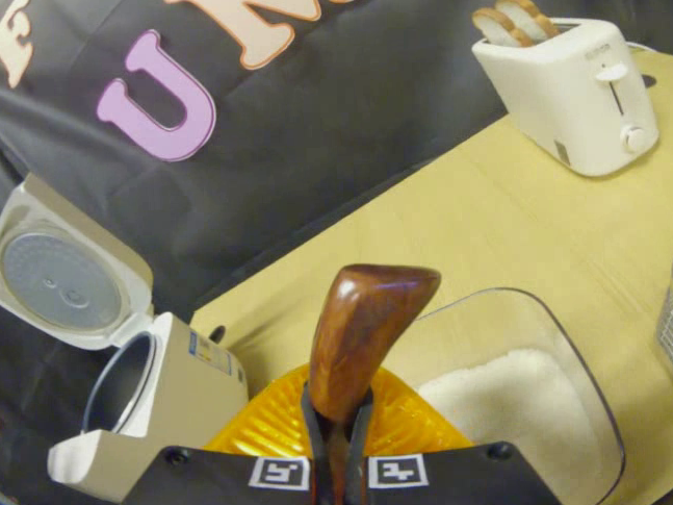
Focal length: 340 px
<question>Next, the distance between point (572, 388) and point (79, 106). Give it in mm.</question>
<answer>997</answer>
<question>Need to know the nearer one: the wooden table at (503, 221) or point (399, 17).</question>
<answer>wooden table at (503, 221)</answer>
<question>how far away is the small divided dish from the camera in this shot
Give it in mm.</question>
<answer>not visible</answer>
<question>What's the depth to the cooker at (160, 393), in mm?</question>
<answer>238</answer>
